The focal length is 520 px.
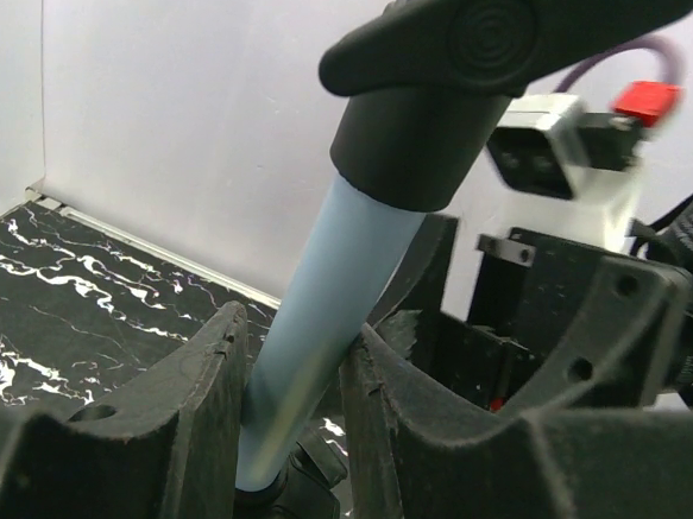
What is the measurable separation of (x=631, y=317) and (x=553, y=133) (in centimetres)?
7.5

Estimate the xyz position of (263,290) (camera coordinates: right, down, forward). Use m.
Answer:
(-0.117, 0.043, 0.709)

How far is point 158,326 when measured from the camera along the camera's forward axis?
0.559m

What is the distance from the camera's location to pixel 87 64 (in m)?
0.579

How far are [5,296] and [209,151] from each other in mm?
277

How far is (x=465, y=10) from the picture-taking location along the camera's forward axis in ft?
0.245

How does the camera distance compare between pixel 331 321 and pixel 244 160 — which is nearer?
pixel 331 321

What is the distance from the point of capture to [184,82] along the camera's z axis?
57.1 centimetres

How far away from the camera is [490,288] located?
0.260 m

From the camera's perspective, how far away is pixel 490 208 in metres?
0.593

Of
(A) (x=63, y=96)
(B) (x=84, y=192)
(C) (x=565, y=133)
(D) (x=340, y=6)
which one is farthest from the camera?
(B) (x=84, y=192)

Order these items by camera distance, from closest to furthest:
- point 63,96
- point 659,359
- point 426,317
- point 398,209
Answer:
point 398,209
point 659,359
point 426,317
point 63,96

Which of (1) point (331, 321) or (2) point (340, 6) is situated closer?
(1) point (331, 321)

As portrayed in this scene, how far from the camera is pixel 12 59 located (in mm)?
537

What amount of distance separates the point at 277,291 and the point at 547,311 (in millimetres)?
520

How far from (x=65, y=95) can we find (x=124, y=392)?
25.38 inches

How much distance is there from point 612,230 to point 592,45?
0.163 m

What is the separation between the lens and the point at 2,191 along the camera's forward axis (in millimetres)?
602

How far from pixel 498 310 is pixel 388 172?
183 millimetres

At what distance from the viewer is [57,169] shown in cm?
66.3

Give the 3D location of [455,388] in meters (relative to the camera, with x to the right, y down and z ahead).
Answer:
(0.018, 0.022, 0.089)

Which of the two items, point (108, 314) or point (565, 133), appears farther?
point (108, 314)

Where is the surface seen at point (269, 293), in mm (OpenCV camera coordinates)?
(-109, 48, 711)
